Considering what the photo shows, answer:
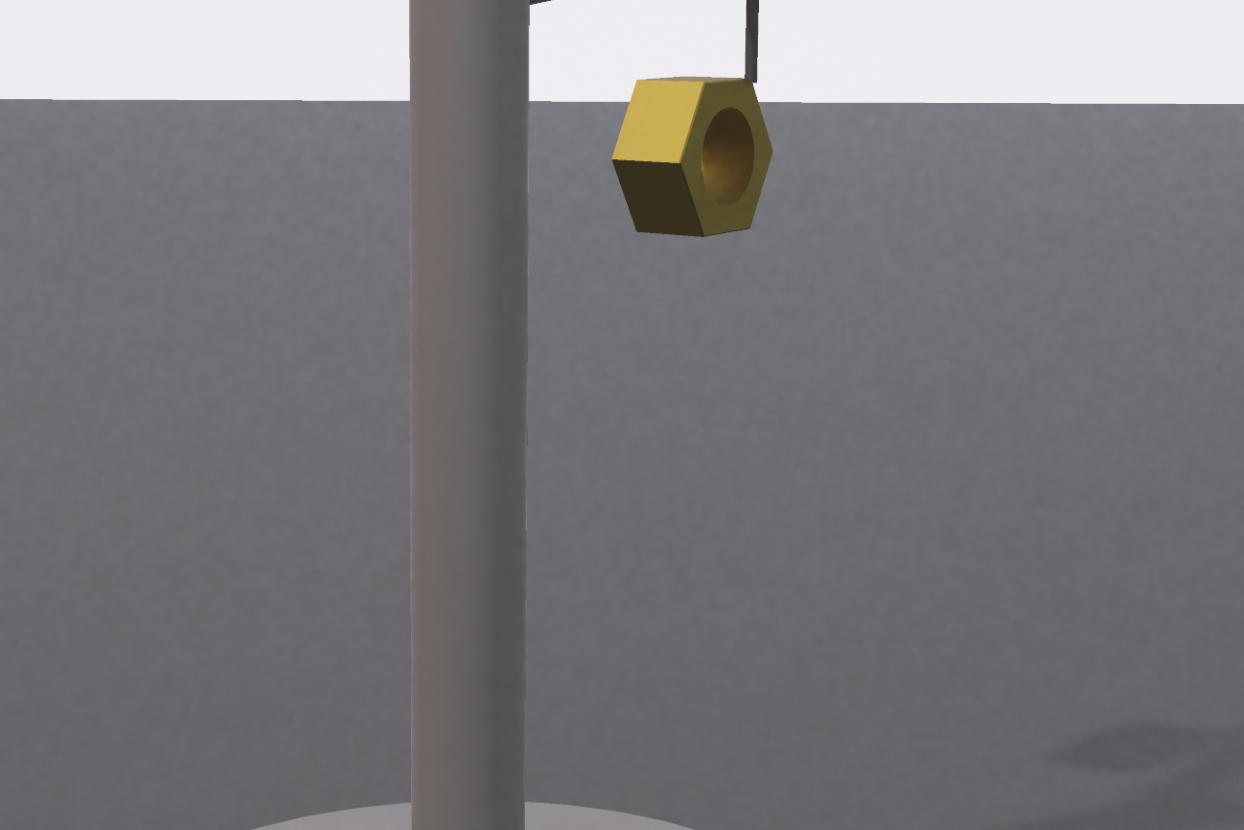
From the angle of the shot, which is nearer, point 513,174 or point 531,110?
point 513,174

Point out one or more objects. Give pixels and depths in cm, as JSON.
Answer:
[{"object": "nut", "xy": [673, 155], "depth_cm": 48.9}]

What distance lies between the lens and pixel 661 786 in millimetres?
577

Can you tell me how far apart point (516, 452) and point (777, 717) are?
220 mm

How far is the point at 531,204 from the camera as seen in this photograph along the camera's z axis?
2.257 meters

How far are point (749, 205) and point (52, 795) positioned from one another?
0.713ft

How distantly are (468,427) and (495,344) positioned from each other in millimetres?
16

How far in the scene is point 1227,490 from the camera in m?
0.945

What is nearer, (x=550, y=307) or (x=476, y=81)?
(x=476, y=81)

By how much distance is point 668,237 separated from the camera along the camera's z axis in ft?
6.400

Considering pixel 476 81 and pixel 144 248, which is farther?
pixel 144 248

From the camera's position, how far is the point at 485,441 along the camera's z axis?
1.416 feet

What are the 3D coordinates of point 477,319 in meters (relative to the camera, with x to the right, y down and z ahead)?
(-0.026, -0.017, 0.427)

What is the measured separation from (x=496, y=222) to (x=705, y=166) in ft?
0.337

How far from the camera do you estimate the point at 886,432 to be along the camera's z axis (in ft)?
3.490

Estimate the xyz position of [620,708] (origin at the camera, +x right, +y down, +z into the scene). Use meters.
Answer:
(0.000, 0.079, 0.641)

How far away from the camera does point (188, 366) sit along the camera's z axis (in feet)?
4.036

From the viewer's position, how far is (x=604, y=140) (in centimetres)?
334.7
